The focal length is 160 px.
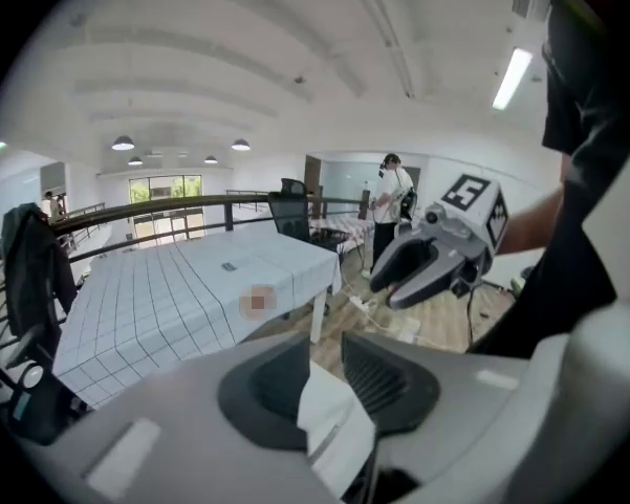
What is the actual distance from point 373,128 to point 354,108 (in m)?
0.755

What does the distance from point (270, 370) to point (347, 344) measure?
0.165ft

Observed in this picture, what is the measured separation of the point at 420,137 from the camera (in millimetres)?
2295

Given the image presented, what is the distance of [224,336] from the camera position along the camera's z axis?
0.459 meters

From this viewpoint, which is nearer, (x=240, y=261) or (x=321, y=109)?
(x=240, y=261)

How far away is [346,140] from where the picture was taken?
310.1 cm

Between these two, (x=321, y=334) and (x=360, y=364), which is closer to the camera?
(x=360, y=364)

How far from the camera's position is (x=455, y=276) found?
138mm

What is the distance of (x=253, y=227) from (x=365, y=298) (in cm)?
142.0

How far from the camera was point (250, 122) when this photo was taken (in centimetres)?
401.0

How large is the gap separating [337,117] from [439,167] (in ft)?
8.418

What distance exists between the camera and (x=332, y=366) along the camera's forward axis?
97.3 cm

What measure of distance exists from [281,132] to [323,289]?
5093 millimetres

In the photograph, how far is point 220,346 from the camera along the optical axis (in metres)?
0.452

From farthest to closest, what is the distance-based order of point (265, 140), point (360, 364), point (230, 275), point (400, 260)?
point (265, 140) → point (230, 275) → point (400, 260) → point (360, 364)

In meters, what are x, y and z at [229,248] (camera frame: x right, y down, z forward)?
(-0.482, -0.018, 0.834)

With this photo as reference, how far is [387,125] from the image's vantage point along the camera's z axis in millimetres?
2554

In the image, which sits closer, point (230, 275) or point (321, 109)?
point (230, 275)

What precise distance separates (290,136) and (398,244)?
507.7cm

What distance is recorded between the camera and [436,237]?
0.565 feet

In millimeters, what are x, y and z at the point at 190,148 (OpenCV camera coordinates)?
(-4486, -3694, 4271)

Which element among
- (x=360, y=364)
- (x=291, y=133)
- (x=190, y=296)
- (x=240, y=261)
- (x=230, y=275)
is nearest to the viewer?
(x=360, y=364)

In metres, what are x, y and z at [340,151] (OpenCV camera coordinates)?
(0.564, -2.344, 3.294)
